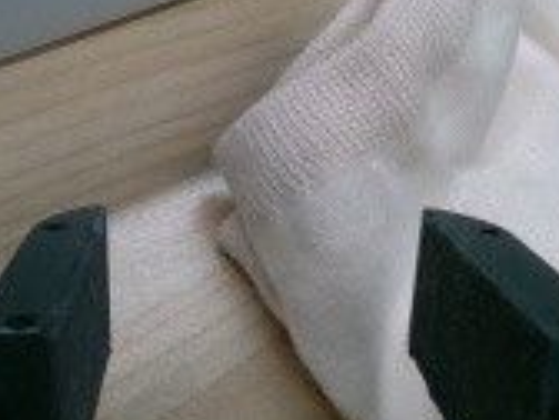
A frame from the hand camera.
<question>Report the depth value at the sock at (x=557, y=125). (in centimeters) Round it.</question>
<answer>~17 cm.</answer>
<question>Along the viewing direction, how far away is point (x=397, y=131) (centimeters)? Round it.</question>
<answer>~13 cm.</answer>
<question>How far from the camera would you say point (x=424, y=11) is (centimeters)? Round it.</question>
<answer>~13 cm.</answer>
<question>For this image, determine the depth of point (x=297, y=398). (in centimeters) Round it.</question>
<answer>~12 cm.</answer>
